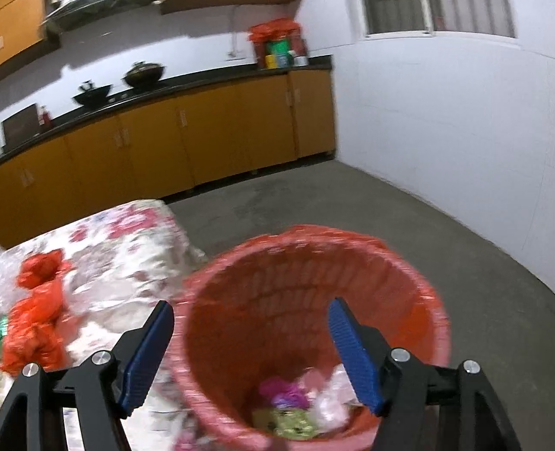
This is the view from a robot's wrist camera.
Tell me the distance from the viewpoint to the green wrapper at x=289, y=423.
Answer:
The estimated depth of the green wrapper at x=289, y=423 from the camera is 0.31 metres.
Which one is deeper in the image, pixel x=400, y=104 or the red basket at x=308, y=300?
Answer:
In terms of distance to the camera, between the red basket at x=308, y=300 and pixel x=400, y=104 the larger belongs to pixel x=400, y=104.
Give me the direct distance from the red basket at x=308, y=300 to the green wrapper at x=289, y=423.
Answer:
The green wrapper at x=289, y=423 lies at a distance from the red basket at x=308, y=300 of about 0.19 metres.
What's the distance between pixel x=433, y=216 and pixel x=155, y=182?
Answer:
The real-world distance between pixel x=433, y=216 and pixel x=155, y=182 is approximately 1.71 metres.
